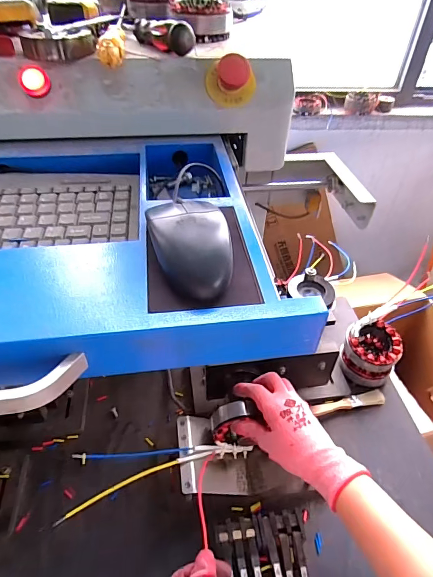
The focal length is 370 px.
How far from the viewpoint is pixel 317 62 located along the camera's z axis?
1290mm

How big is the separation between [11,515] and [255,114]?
1.955 feet

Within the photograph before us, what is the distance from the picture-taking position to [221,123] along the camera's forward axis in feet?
1.49

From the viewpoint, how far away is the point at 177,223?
27.0cm

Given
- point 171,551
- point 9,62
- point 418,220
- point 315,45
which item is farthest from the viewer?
point 418,220

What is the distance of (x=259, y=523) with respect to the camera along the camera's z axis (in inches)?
17.92

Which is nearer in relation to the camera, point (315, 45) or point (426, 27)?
point (426, 27)

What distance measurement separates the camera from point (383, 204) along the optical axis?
1.41 metres

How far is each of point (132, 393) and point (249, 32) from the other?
1.30 metres

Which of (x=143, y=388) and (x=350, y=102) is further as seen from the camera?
(x=350, y=102)

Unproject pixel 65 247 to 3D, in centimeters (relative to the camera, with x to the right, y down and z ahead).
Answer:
(-13.6, -3.7, 33.3)

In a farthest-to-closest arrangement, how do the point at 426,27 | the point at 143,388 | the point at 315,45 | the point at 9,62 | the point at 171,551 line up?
1. the point at 315,45
2. the point at 426,27
3. the point at 143,388
4. the point at 171,551
5. the point at 9,62

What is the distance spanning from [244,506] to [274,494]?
0.150 ft

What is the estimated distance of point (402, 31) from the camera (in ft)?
3.73

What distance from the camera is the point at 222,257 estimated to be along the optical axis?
0.27 m

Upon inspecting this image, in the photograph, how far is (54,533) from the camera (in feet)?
1.53

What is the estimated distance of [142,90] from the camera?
0.43 metres

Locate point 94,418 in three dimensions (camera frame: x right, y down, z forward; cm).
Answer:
(-19.1, 20.2, 57.8)

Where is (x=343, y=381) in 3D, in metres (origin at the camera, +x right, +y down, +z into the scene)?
(0.213, 0.157, 0.624)

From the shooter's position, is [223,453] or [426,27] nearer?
[223,453]

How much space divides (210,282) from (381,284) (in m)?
1.20

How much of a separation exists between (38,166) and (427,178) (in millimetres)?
1349

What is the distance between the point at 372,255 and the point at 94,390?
125.5 centimetres
